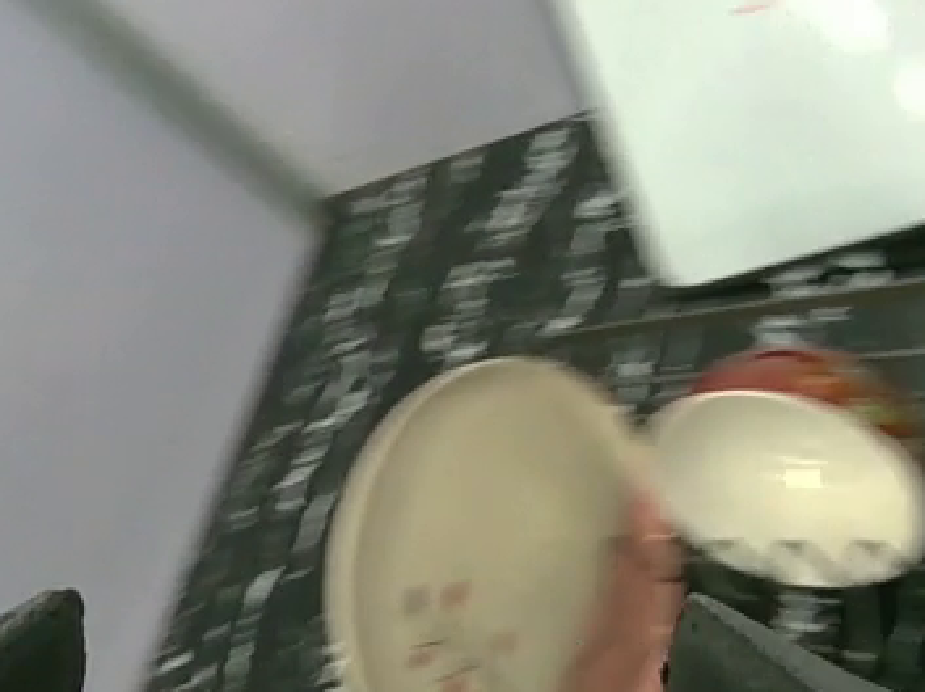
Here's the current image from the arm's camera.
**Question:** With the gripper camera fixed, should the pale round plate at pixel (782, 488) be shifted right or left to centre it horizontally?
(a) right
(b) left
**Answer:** b

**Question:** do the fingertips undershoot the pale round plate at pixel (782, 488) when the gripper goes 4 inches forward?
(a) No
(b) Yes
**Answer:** b

